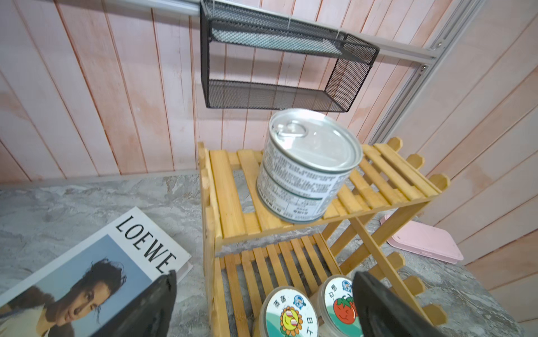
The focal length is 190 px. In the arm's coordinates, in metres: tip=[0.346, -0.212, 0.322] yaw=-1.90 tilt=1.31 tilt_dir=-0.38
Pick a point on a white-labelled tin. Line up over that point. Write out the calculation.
White-labelled tin: at (312, 152)
Where the gripper would land: below the picture
Offset right in the picture ≈ 0.029 m
Offset up in the picture ≈ 0.068 m
Picture right, in the arm's axes = (cos(yaw), sin(yaw)) = (cos(-1.90), sin(-1.90)) = (-0.323, -0.946)
Picture up, in the arm's axes = (-sin(yaw), cos(yaw)) = (0.946, -0.323)
Move = offset right × picture right + offset up × picture up = 0.029 × (-0.323, -0.946) + 0.068 × (0.946, -0.323) = (0.055, -0.049) m
Goal = tip + move = (0.346, -0.212) + (0.055, -0.049) = (0.401, -0.261) m
Length of the move = √(0.055² + (-0.049)²) = 0.074 m
Lined up before the move (within 0.02 m)? 0.074 ≥ 0.02, so no
